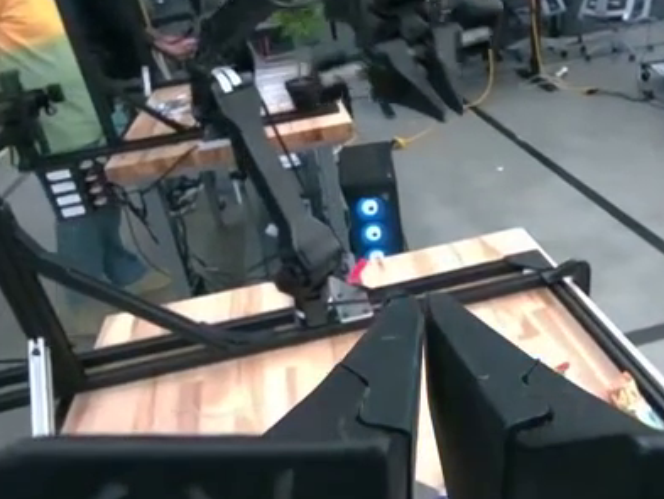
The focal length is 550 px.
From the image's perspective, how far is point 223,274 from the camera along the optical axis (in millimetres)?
2210

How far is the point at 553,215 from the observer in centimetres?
270.1

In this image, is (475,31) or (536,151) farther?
(536,151)

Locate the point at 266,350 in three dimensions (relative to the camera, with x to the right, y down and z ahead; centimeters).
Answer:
(-9.5, 14.9, 83.7)

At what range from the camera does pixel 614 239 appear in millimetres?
2427

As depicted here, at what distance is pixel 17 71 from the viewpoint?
5.971 feet

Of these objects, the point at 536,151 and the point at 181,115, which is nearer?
the point at 181,115

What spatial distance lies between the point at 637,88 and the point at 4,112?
437.0 cm

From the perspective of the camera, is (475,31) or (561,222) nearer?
(475,31)

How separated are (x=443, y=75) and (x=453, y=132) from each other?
366.7 centimetres

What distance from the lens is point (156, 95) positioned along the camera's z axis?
2.421m

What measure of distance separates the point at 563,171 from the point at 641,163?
45.7 cm

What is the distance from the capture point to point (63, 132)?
6.382ft

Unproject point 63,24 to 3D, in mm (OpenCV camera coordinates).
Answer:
(-791, -667, 1668)

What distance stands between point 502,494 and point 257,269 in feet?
7.781

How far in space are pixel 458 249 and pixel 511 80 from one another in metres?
4.480

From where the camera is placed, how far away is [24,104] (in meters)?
1.782

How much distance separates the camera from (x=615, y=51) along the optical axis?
511.1cm

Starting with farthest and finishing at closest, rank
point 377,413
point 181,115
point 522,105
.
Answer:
point 522,105 > point 181,115 > point 377,413

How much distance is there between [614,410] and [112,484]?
0.053 meters

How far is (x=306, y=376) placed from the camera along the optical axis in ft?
2.545

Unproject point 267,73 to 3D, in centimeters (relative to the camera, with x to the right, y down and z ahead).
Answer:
(-24.5, -68.4, 214.5)

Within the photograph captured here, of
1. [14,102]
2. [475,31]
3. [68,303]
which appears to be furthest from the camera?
[14,102]
